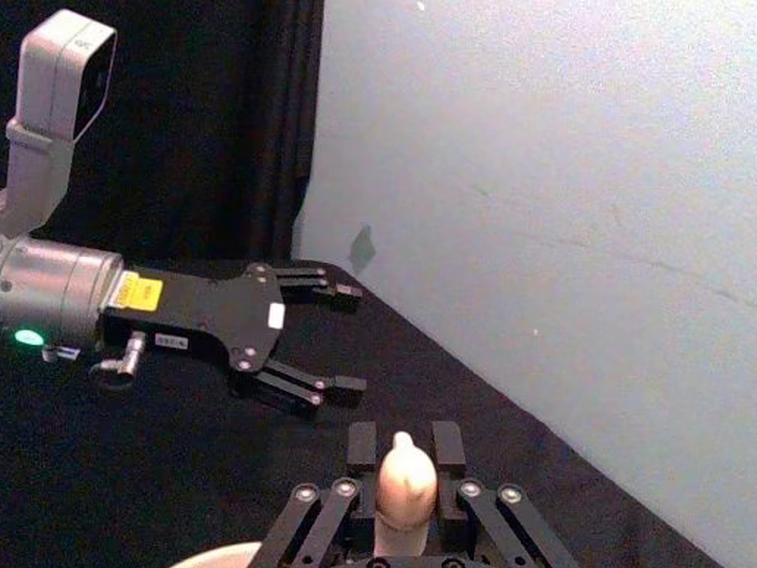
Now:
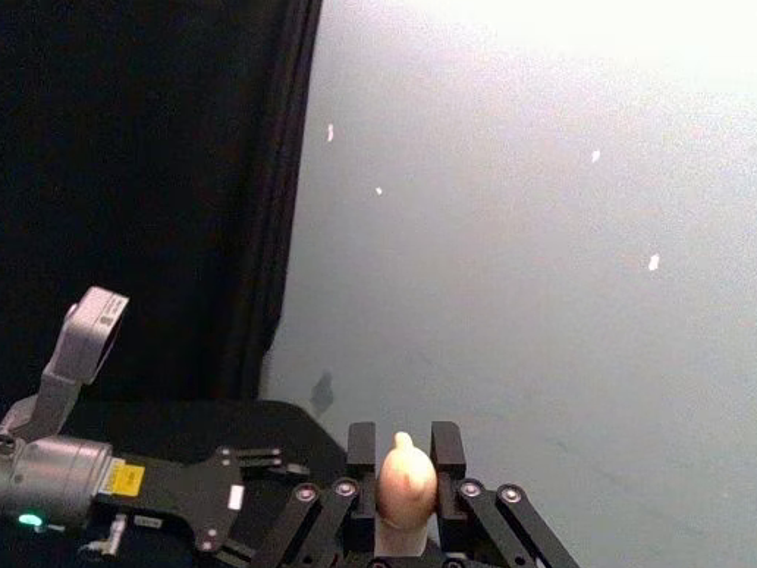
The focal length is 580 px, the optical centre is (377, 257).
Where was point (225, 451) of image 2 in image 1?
[260, 268]
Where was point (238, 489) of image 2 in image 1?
[278, 307]
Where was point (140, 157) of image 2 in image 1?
out of view
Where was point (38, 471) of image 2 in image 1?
[30, 278]
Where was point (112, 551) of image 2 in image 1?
[129, 370]
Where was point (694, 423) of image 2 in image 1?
out of view
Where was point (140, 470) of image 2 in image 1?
[157, 284]
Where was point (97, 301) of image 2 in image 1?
[70, 22]
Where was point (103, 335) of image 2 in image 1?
[79, 62]
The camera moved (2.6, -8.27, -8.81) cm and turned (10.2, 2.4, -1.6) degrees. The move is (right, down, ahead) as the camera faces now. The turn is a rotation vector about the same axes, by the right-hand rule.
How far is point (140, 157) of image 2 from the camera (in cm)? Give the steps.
Same point in image 1: out of view, so can't triangulate
Depth ≈ 93.2 cm
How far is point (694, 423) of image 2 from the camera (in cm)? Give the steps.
Same point in image 1: out of view, so can't triangulate
Depth ≈ 42.9 cm
